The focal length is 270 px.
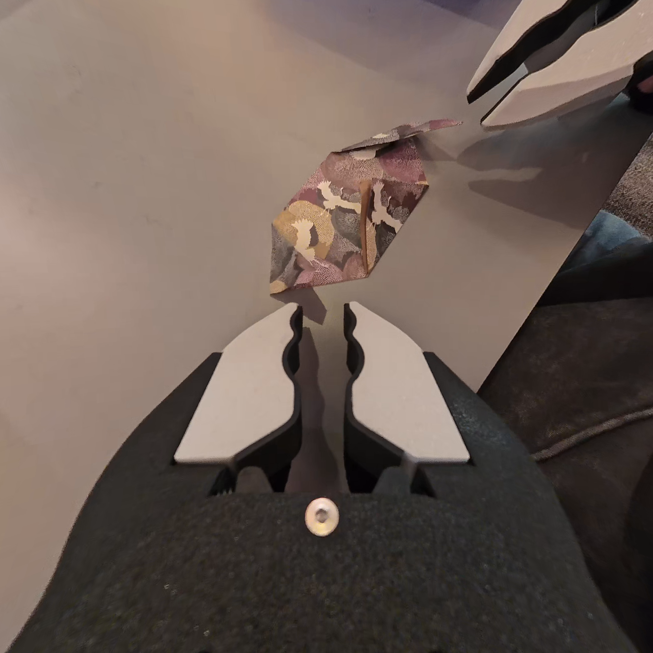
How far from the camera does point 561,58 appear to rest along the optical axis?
0.414ft

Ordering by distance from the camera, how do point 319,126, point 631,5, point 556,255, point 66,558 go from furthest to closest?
point 319,126
point 556,255
point 631,5
point 66,558

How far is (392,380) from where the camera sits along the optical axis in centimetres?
8.3

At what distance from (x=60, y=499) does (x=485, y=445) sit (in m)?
0.198

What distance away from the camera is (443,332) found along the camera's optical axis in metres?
0.154

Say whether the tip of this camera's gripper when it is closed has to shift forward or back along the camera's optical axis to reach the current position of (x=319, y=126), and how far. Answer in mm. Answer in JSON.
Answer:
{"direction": "forward", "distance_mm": 55}

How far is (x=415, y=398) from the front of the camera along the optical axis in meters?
0.077

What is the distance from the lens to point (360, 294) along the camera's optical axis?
0.532ft

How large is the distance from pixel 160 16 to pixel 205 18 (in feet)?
0.137

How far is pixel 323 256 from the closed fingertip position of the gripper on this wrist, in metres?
0.043

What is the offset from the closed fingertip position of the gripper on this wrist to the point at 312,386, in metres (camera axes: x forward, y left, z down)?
(0.006, 0.006, 0.043)

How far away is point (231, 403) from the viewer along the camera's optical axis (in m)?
0.075

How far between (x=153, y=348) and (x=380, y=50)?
0.906 feet

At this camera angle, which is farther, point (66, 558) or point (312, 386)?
point (312, 386)

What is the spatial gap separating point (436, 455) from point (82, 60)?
0.378 meters

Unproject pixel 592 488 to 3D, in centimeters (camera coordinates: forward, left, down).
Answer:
(13.2, -12.8, 7.8)

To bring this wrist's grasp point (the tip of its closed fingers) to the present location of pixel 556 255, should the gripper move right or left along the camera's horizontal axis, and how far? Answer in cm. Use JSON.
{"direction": "right", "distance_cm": 13.8}

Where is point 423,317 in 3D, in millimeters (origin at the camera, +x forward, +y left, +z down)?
(156, -55, -5)

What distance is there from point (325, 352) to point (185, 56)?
0.271m

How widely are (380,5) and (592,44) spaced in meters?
0.196

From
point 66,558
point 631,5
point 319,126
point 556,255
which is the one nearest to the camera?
point 66,558

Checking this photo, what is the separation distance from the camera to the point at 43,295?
171 mm

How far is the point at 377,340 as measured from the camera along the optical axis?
0.099 m

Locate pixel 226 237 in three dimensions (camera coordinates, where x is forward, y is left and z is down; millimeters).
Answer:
(177, 65, -57)

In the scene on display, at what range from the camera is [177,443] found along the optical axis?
6.5cm

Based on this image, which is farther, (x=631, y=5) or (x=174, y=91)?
(x=174, y=91)
